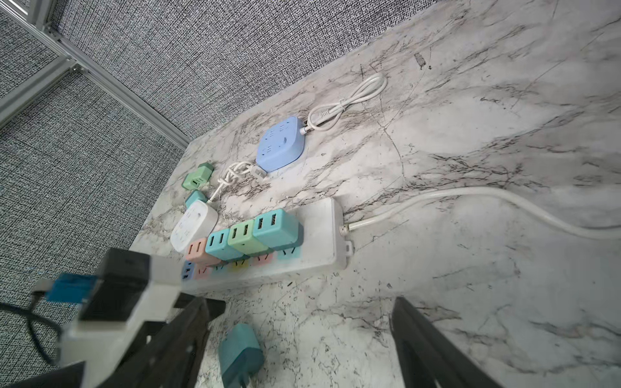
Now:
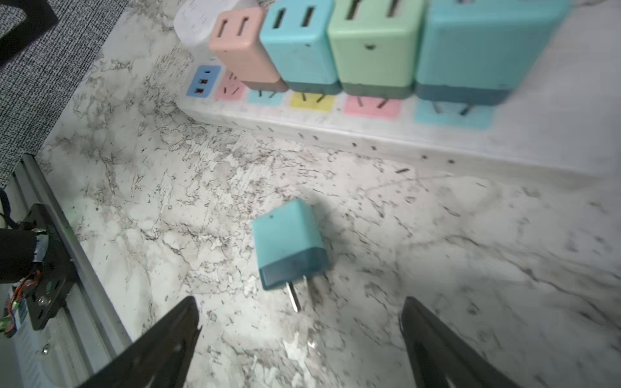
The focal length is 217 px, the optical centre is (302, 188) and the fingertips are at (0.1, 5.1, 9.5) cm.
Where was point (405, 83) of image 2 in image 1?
[266, 248]
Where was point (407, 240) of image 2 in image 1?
[297, 322]
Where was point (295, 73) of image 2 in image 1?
[226, 257]
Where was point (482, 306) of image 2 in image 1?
[330, 344]
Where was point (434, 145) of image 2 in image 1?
[286, 270]
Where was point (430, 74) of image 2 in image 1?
[270, 244]
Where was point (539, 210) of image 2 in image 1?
[340, 281]
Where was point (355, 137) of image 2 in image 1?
[259, 277]
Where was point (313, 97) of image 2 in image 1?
[240, 262]
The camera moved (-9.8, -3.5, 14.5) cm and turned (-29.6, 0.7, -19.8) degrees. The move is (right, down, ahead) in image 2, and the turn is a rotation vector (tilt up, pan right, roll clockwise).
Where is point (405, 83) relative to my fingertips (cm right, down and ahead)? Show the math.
Match in image 1: (266, 248)
Lens distortion: small
Corrected for the turn = (266, 248) rotated by (29.6, -0.7, 19.8) degrees = (264, 119)
Parallax in x = 264 − 405 = -141 px
Pixels from centre = 264 − 302 = -38 px
Depth = (focal length × move right − pixels from centre × move ahead) ÷ parallax = (217 × (-9.8) − (-38) × 14.5) ÷ (-141) = (-2126.6 − (-551)) ÷ (-141) = -1575.6 ÷ (-141) = 11.2 cm
Right of the camera ≈ 5.3 cm
Down from the camera ≈ -5.1 cm
Offset = (right, down, depth) − fingertips = (5.3, -5.1, 11.2) − (0.1, 5.1, 9.5) = (5.2, -10.2, 1.7) cm
Would closing now pinch that exact spot? no
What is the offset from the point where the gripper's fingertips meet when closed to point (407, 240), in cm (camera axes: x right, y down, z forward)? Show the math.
Match in image 1: (297, 322)
Lens distortion: small
Corrected for the turn = (297, 322) rotated by (29.6, -0.7, 19.8) degrees = (274, 190)
Parallax in x = 274 − 407 = -133 px
Pixels from centre = 274 − 302 = -28 px
Depth = (focal length × move right − pixels from centre × move ahead) ÷ parallax = (217 × (-9.8) − (-28) × 14.5) ÷ (-133) = (-2126.6 − (-406)) ÷ (-133) = -1720.6 ÷ (-133) = 12.9 cm
Right of the camera ≈ 6.2 cm
Down from the camera ≈ 2.9 cm
Offset = (right, down, depth) − fingertips = (6.2, 2.9, 12.9) − (0.1, 5.1, 9.5) = (6.1, -2.2, 3.4) cm
Would closing now pinch that exact spot? no
